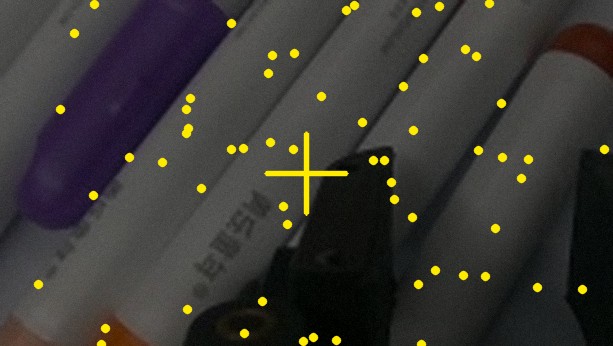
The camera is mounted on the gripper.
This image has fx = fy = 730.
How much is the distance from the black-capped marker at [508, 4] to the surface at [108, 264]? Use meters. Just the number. 0.080
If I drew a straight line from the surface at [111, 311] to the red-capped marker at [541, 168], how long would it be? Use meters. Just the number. 0.072
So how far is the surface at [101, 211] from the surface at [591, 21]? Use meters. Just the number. 0.093
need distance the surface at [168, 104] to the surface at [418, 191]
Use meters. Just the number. 0.047
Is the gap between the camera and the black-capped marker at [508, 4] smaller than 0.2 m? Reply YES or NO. YES
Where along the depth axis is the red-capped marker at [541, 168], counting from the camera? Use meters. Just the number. 0.114
